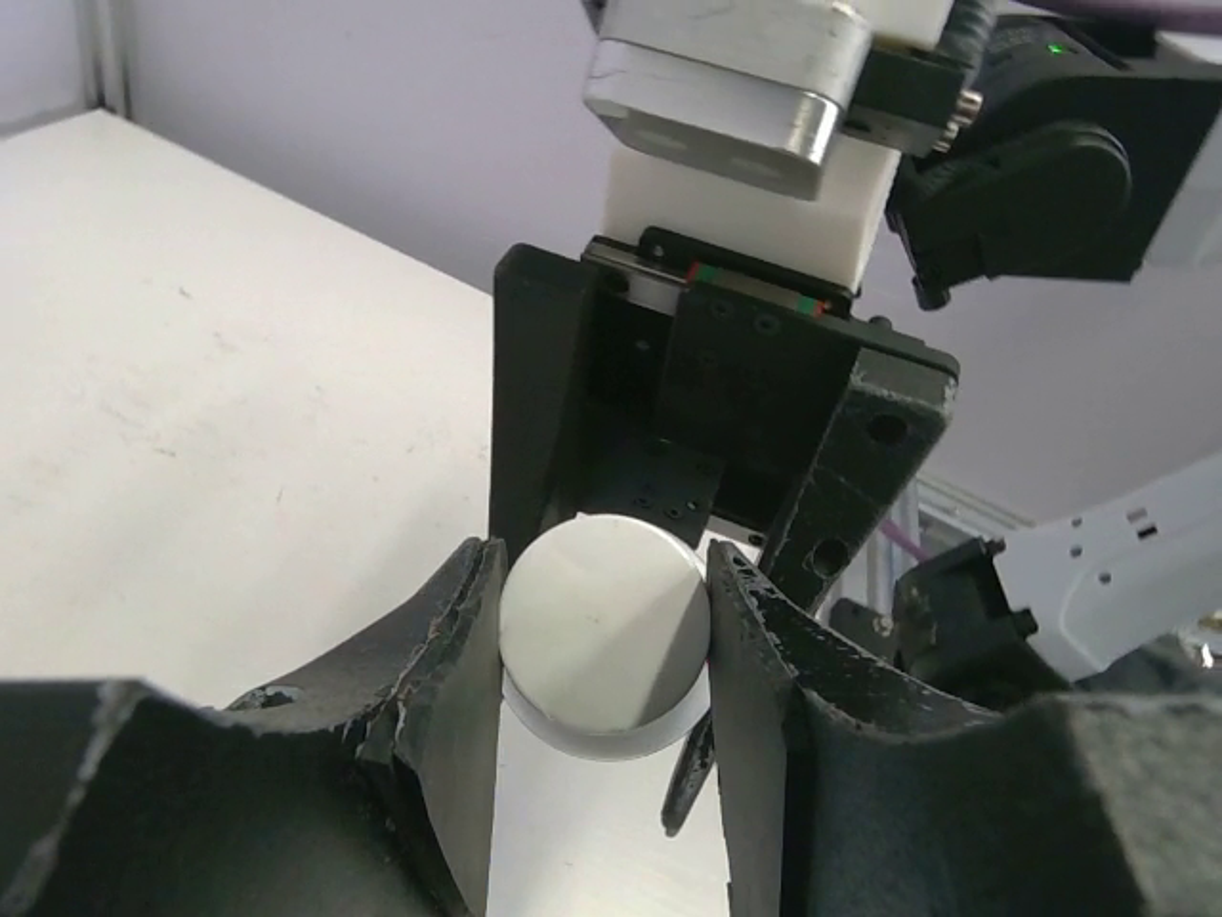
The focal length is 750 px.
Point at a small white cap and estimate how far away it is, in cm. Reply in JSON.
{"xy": [604, 600], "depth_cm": 13.1}
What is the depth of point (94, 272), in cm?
49.7
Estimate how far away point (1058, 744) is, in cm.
3.3
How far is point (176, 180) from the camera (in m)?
0.60
